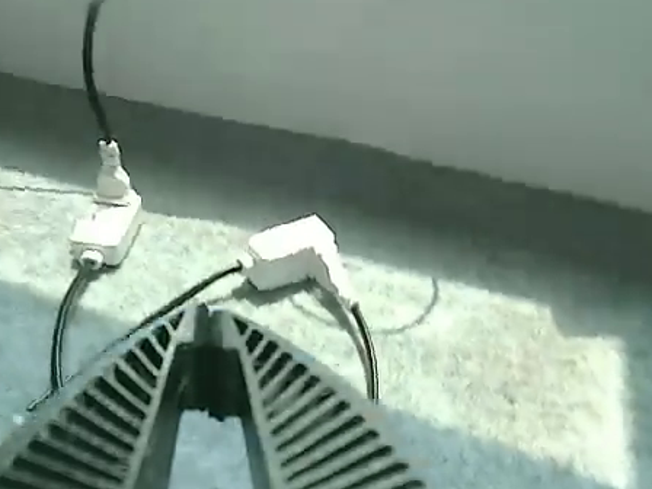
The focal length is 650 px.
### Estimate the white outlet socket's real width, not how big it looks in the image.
about 3 centimetres

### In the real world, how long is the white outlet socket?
about 5 centimetres

